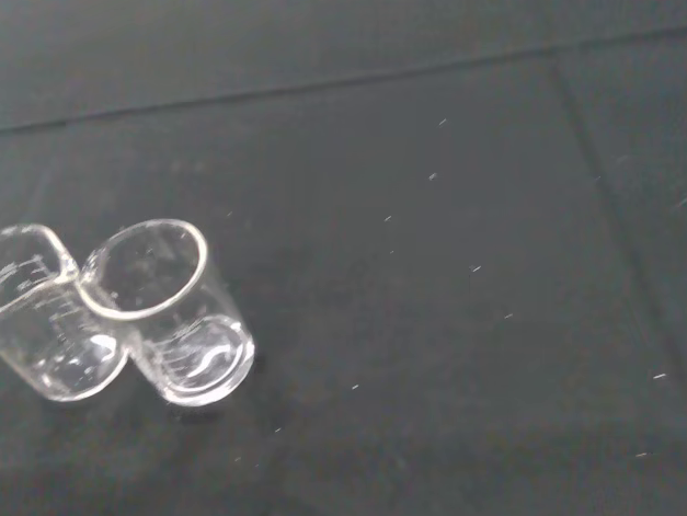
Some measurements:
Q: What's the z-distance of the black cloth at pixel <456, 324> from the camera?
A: 40.7 cm
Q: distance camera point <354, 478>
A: 35.4 cm
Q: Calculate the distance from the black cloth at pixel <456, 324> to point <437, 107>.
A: 22.1 cm
